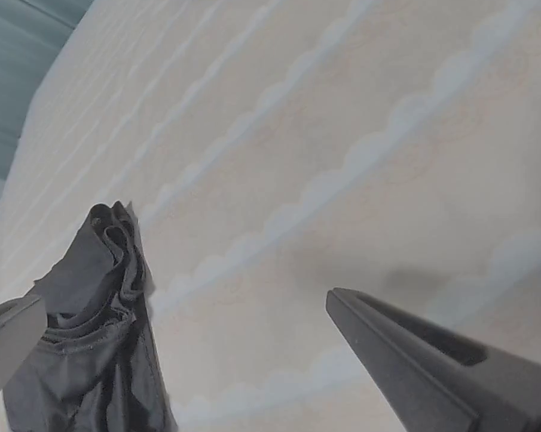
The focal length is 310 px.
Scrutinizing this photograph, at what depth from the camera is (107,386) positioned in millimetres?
206

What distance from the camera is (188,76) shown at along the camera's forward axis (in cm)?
26.5

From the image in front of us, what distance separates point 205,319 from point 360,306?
0.12 metres

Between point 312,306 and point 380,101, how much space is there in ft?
0.34

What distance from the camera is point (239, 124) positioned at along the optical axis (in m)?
0.21

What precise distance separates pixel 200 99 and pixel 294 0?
0.11 metres

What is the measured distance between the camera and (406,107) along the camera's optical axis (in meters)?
0.14

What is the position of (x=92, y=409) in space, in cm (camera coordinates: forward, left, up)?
(20.0, 12.3, -15.7)

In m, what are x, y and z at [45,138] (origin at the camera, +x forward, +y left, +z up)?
(0.614, 0.549, 0.176)

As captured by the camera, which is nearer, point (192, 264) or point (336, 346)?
point (336, 346)

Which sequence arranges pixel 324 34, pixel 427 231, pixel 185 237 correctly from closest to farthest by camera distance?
pixel 427 231 < pixel 324 34 < pixel 185 237

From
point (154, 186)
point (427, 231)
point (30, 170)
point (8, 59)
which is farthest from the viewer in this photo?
point (8, 59)

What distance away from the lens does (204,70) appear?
252mm

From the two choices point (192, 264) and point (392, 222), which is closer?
point (392, 222)

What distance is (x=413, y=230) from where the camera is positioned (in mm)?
133

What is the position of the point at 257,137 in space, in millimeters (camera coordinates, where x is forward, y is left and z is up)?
(197, 7, 50)

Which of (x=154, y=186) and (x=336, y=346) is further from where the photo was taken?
(x=154, y=186)

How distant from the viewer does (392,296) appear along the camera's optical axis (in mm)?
133

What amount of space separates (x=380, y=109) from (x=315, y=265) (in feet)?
0.27

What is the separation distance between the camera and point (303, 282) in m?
0.16

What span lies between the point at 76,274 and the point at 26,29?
1673mm

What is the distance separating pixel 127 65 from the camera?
37.6 centimetres

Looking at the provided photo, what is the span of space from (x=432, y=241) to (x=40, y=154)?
31.18 inches
